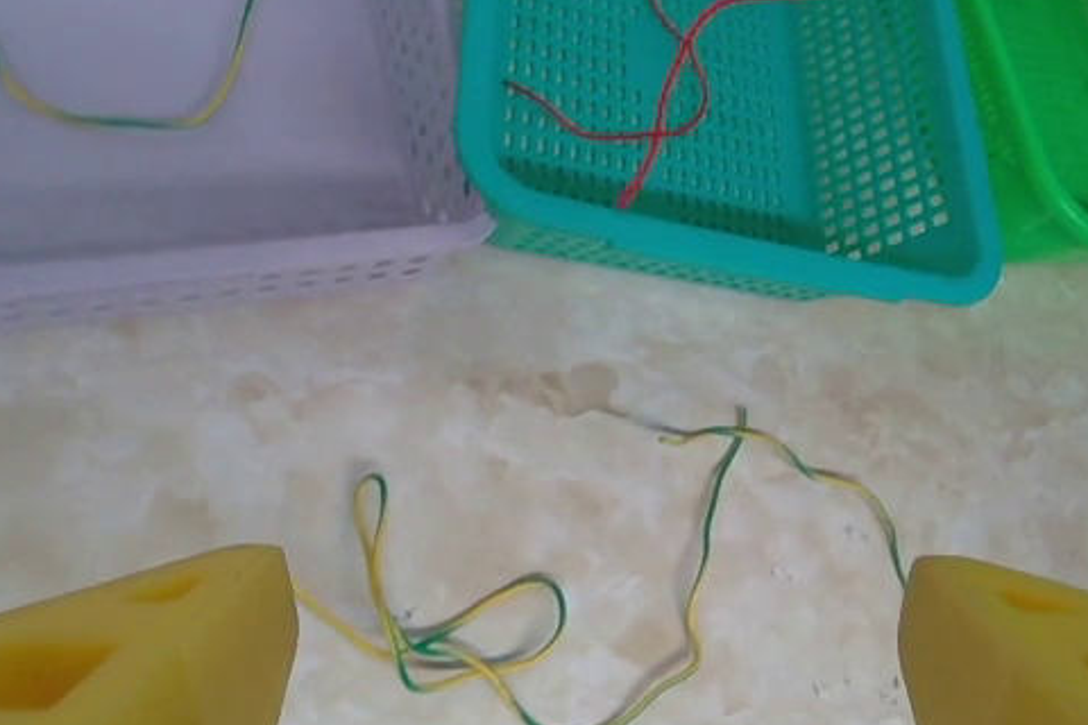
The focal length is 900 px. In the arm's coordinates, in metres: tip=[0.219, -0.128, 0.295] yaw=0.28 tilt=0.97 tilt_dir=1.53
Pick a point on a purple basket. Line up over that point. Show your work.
Purple basket: pixel (155, 277)
Going straight down, the gripper lands at: (278, 659)
Offset right in the picture ≈ -0.064 m
Offset up in the picture ≈ 0.111 m
Picture right, in the arm's axes = (cos(yaw), sin(yaw)) = (cos(0.28), sin(0.28)) = (0.961, 0.276)
Picture up, in the arm's axes = (-sin(yaw), cos(yaw)) = (-0.276, 0.961)
Move = offset right × picture right + offset up × picture up = -0.064 × (0.961, 0.276) + 0.111 × (-0.276, 0.961) = (-0.092, 0.089) m
New position = tip + move = (0.219, -0.128) + (-0.092, 0.089) = (0.127, -0.039) m
Length of the move = √((-0.092)² + 0.089²) = 0.128 m
Lined up to begin with (within 0.02 m)? 0.128 ≥ 0.02, so no
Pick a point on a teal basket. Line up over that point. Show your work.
Teal basket: pixel (724, 252)
Going straight down, the gripper lands at: (278, 659)
Offset right in the picture ≈ 0.136 m
Offset up in the picture ≈ 0.149 m
Picture right, in the arm's axes = (cos(yaw), sin(yaw)) = (cos(0.28), sin(0.28)) = (0.961, 0.276)
Picture up, in the arm's axes = (-sin(yaw), cos(yaw)) = (-0.276, 0.961)
Move = offset right × picture right + offset up × picture up = 0.136 × (0.961, 0.276) + 0.149 × (-0.276, 0.961) = (0.090, 0.181) m
New position = tip + move = (0.219, -0.128) + (0.090, 0.181) = (0.309, 0.053) m
Length of the move = √(0.090² + 0.181²) = 0.202 m
Lined up to begin with (within 0.02 m)? 0.202 ≥ 0.02, so no
